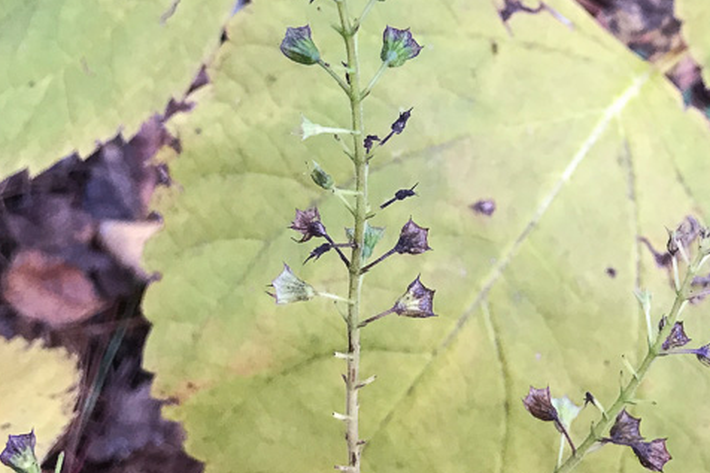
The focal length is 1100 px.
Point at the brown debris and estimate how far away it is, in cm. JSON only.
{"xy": [49, 290], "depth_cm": 40.6}
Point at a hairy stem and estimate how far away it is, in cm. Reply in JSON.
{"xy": [354, 317], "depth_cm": 22.6}
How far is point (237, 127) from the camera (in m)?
0.310
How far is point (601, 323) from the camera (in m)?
0.304
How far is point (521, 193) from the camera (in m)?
0.312
